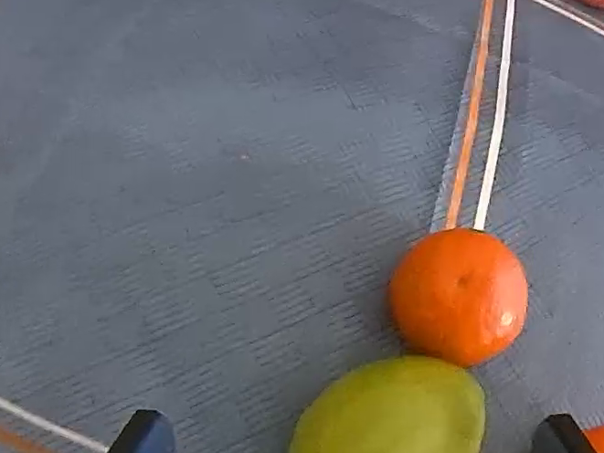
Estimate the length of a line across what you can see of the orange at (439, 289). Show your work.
True size ≈ 3.6 cm
Opposite edges: (391, 276), (526, 314)
Apparent size = √((526 − 391)² + (314 − 276)²) = 140 px
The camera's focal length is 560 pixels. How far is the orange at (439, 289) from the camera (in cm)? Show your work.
Distance = focal length × true size / apparent size = 560 × 3.6 / 140 = 14.4 cm
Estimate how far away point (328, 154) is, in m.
0.170
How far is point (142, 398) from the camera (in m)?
0.133
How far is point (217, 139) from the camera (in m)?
0.163
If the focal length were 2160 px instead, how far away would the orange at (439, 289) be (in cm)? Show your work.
Distance = focal length × true size / apparent size = 2160 × 3.6 / 140 = 55.5 cm
